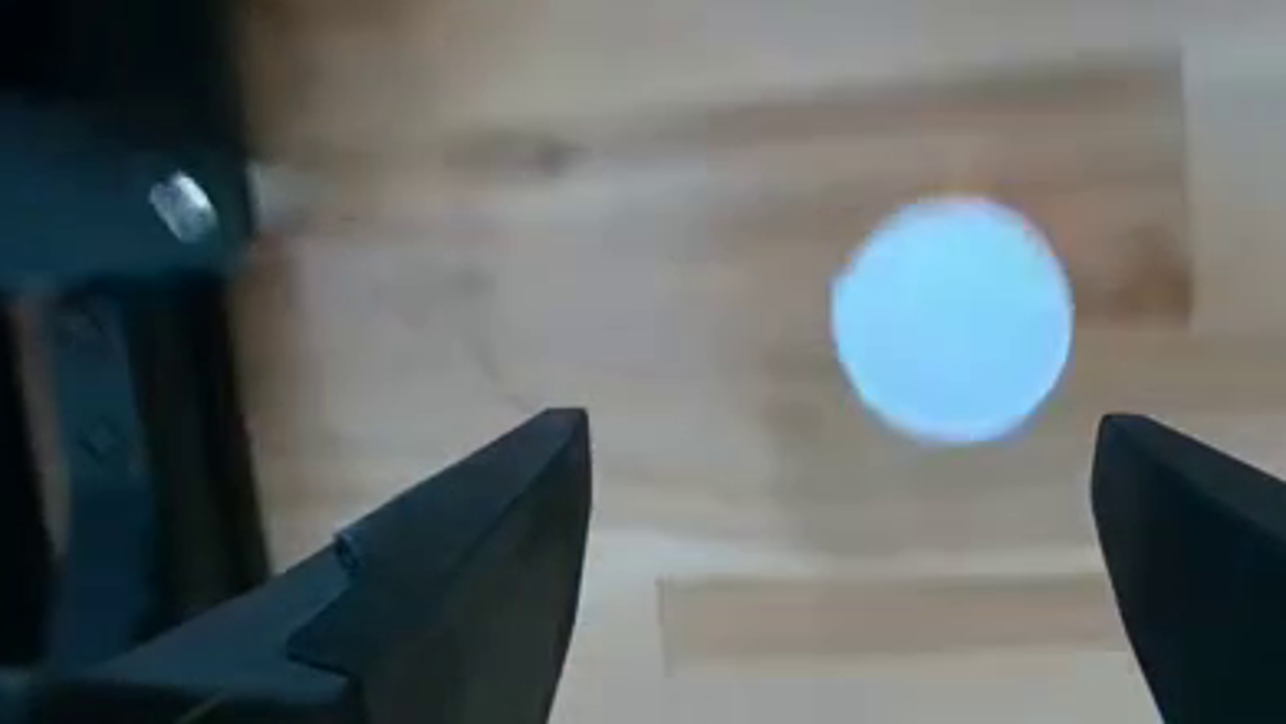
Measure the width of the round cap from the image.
2.7 cm.
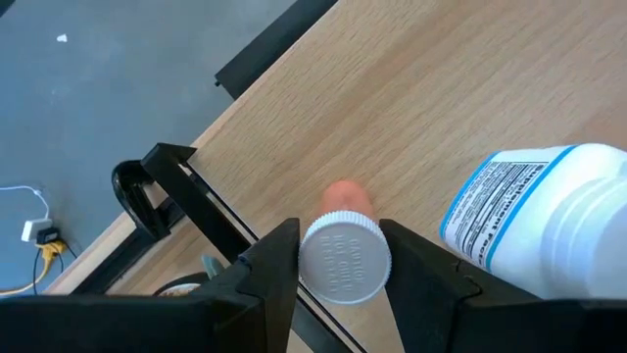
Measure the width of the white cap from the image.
2.5 cm.
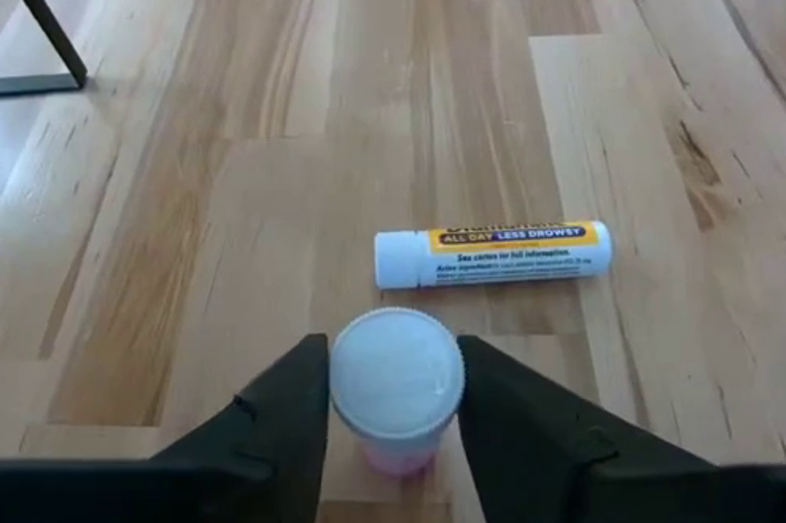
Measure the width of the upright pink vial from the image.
2.5 cm.
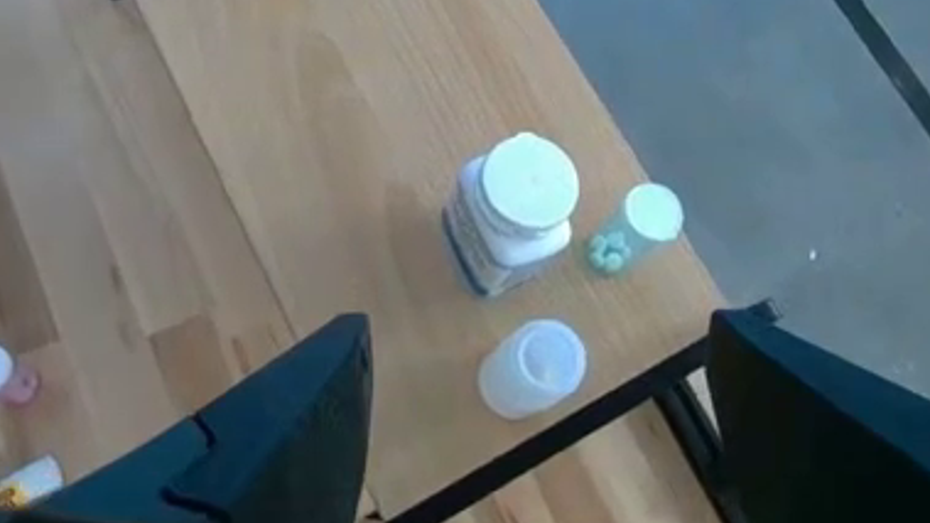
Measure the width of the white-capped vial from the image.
3.1 cm.
